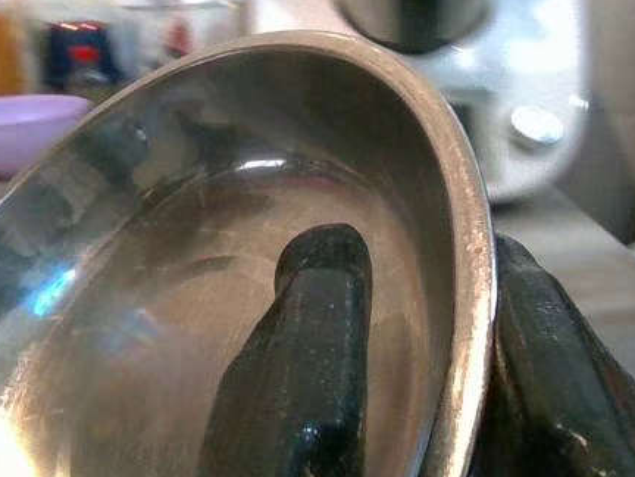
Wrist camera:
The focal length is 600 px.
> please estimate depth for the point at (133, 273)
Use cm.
18.3cm
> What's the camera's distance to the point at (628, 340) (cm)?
31.6cm
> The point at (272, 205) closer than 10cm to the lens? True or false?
False
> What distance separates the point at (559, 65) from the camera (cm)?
49.8cm
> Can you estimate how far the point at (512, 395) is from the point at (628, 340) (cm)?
29.5cm
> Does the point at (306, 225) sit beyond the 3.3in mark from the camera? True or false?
True
